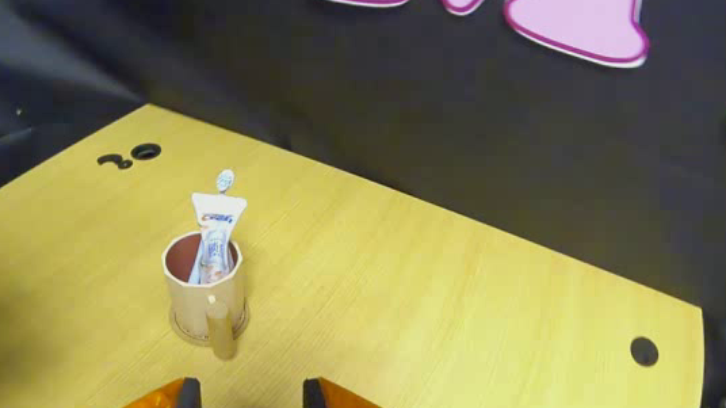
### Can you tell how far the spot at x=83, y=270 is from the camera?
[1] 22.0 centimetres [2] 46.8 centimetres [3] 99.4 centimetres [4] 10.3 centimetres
[2] 46.8 centimetres

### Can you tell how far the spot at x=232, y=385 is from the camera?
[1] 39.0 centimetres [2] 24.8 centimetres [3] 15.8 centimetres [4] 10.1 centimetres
[1] 39.0 centimetres

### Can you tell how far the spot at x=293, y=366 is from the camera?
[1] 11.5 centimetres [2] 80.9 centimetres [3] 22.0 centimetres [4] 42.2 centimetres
[4] 42.2 centimetres

